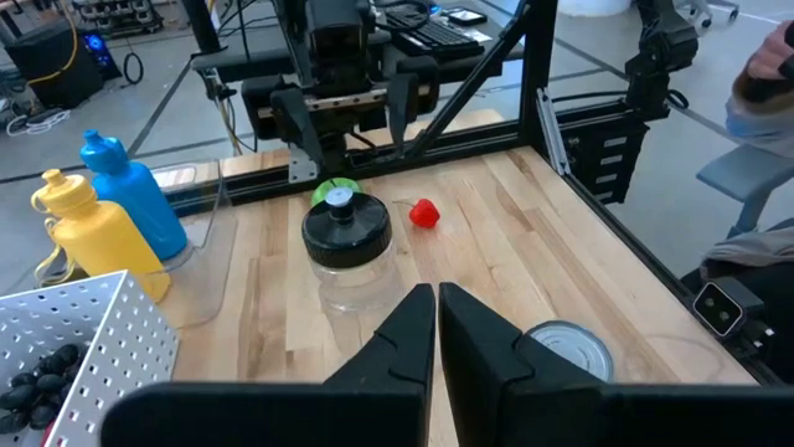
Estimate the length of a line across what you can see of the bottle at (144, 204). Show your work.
Real size ≈ 18.3 cm
Endpoints: (84, 145), (185, 245)
Size in pixels = sqrt((185 - 84)^2 + (245 - 145)^2) = 142 px
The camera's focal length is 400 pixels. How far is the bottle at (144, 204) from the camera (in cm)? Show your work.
Depth = focal length * real size / size in pixels = 400 * 18.3 / 142 = 51.5 cm
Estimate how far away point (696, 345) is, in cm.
40.8
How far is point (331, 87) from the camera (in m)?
0.39
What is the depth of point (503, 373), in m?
0.06
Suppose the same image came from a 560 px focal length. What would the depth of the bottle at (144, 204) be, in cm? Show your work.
Depth = focal length * real size / size in pixels = 560 * 18.3 / 142 = 72.2 cm
